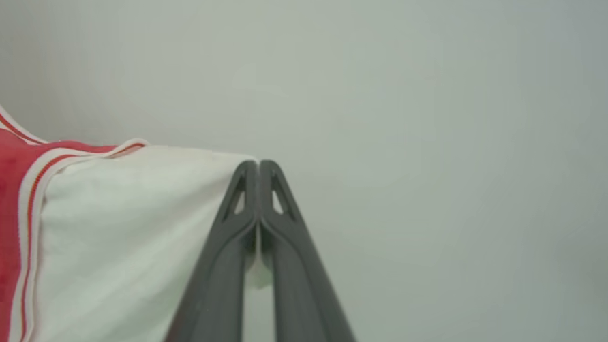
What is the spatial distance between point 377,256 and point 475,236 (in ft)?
0.333

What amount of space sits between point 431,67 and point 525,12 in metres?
0.087

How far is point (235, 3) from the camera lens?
29.0 centimetres

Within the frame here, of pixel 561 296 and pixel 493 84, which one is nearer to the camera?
pixel 493 84

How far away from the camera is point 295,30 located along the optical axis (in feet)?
1.020

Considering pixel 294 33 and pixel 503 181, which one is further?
pixel 503 181

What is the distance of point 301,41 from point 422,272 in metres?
0.281

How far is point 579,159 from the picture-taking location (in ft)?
1.131

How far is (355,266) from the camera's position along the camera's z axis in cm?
39.1

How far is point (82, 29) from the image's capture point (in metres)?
0.289

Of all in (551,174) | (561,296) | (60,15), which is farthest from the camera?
(561,296)

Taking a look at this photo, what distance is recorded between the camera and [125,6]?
0.924 ft

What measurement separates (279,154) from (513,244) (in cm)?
26.3

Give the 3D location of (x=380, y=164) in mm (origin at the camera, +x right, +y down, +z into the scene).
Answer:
(76, -7, 351)

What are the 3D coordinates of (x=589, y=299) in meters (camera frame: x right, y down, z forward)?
(0.310, 0.140, 0.401)

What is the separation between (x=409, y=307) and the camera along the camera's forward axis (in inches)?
16.06

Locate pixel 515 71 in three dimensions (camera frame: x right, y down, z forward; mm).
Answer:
(190, -91, 320)

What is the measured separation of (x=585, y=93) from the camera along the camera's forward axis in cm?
32.4

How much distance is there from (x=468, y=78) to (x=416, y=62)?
50 millimetres

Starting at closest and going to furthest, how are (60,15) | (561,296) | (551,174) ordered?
(60,15)
(551,174)
(561,296)

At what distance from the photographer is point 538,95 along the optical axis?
0.327m

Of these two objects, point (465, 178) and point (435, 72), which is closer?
point (435, 72)

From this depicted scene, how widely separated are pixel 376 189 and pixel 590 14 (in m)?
0.238
